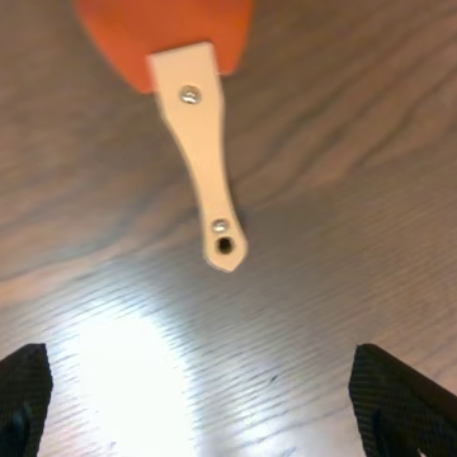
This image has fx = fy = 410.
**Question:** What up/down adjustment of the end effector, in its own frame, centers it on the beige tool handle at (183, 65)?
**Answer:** up: 59 mm

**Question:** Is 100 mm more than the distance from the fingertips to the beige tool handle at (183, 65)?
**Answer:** no

